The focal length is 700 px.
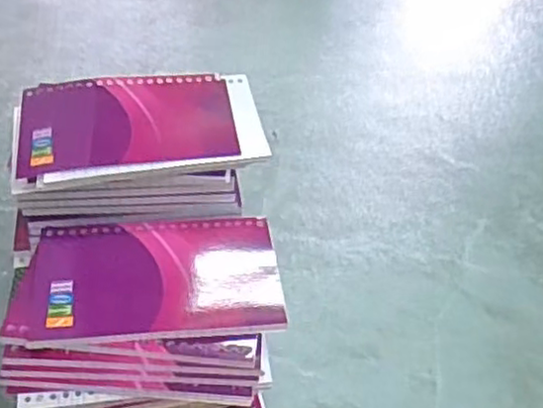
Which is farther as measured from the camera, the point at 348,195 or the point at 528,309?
the point at 348,195

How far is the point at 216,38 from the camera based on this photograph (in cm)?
78.1

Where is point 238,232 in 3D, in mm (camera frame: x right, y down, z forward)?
(-19, 16, 407)

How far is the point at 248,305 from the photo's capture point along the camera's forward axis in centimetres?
36.4

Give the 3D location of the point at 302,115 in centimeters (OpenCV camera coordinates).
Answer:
(3.0, -8.6, 68.1)

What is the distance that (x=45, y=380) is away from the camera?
1.157ft

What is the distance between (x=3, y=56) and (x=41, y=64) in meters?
0.046

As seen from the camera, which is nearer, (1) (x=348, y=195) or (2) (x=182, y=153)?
(2) (x=182, y=153)

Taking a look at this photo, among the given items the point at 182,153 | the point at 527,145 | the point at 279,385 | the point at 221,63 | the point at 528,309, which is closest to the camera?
the point at 182,153

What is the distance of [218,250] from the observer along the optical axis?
393mm

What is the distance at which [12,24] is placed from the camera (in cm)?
79.2

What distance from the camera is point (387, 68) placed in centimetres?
74.4

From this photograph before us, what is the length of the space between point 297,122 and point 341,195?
111 mm

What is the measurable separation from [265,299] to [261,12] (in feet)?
1.811

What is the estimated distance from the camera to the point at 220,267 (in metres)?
0.382

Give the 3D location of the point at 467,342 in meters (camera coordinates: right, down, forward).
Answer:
(0.136, 0.096, 0.490)

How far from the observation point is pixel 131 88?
44.8cm

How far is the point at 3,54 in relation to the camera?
2.436 ft

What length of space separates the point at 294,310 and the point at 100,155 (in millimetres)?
185

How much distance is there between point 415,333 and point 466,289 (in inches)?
2.39

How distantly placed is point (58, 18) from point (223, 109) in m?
0.451

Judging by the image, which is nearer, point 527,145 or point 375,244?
point 375,244

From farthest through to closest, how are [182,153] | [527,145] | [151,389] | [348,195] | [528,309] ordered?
1. [527,145]
2. [348,195]
3. [528,309]
4. [182,153]
5. [151,389]
